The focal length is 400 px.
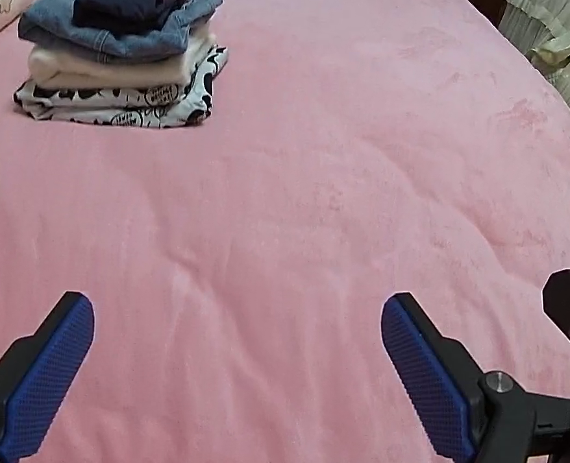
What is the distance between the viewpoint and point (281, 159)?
544 mm

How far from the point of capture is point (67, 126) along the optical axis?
1.746ft

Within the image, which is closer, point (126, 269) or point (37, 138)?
point (126, 269)

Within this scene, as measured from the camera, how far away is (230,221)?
0.463 metres

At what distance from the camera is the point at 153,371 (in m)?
0.336

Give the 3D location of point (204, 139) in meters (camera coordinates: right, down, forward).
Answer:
(-0.115, -0.132, 0.555)

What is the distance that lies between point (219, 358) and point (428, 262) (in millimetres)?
268

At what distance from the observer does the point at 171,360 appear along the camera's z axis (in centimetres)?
34.6

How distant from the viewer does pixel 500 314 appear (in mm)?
427

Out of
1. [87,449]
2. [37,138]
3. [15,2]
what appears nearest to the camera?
[87,449]

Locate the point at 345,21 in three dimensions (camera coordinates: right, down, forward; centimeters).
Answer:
(16.9, -52.9, 91.9)

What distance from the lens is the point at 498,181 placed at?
581 millimetres

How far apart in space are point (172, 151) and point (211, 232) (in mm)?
153

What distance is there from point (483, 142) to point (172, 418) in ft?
2.117

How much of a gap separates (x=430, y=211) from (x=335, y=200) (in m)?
0.136

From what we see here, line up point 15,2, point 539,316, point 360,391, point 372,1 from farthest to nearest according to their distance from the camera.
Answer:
point 372,1 > point 15,2 > point 539,316 > point 360,391

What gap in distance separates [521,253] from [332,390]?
1.098 ft

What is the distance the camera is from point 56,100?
1.726 ft

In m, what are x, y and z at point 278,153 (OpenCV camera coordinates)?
(-0.009, -0.109, 0.552)

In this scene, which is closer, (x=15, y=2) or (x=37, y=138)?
(x=37, y=138)

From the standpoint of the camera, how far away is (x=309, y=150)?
1.856 feet

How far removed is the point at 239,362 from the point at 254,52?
616mm

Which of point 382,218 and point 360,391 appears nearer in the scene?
point 360,391
